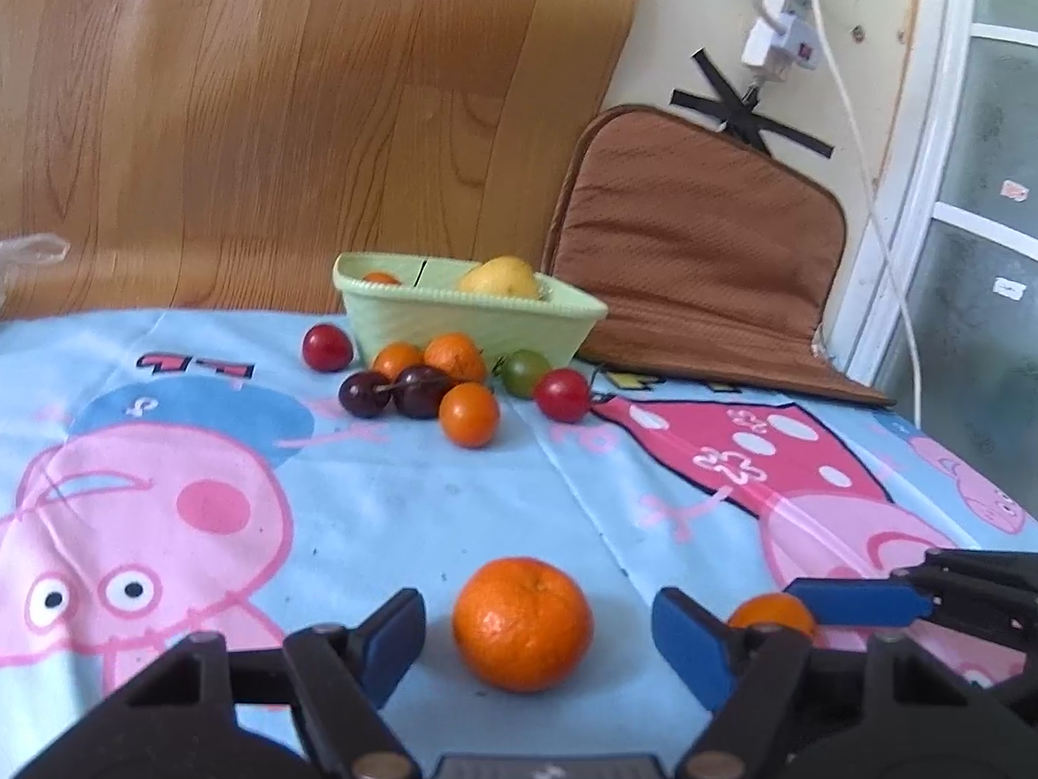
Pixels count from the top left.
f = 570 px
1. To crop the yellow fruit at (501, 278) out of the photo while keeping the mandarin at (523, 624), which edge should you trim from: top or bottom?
Top.
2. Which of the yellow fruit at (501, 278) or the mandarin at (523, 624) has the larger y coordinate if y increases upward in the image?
The yellow fruit.
